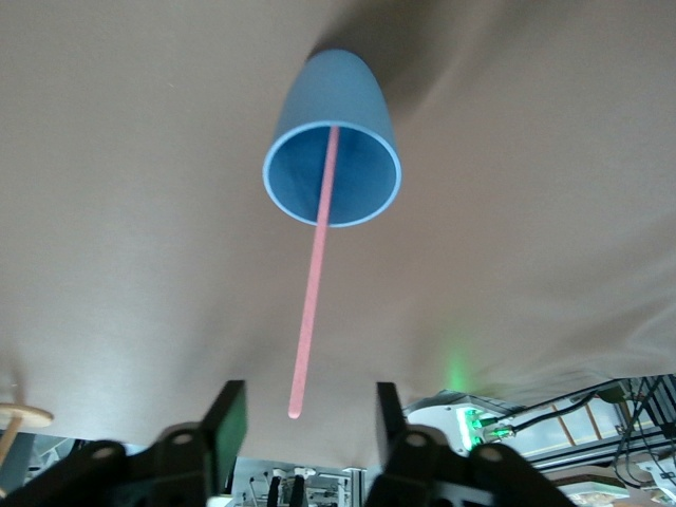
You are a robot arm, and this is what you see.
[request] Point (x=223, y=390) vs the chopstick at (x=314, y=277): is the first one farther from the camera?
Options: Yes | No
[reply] No
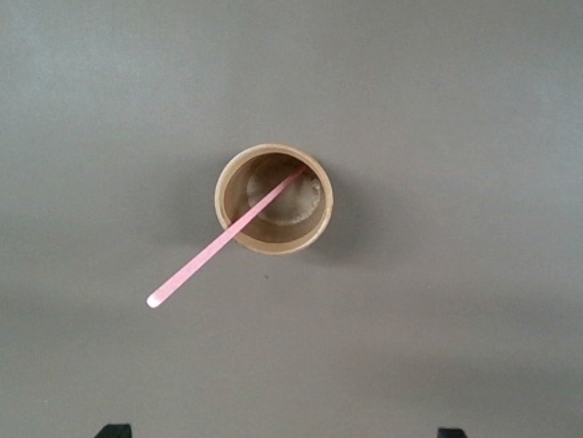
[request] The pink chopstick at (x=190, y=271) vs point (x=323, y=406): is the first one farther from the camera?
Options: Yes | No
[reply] No
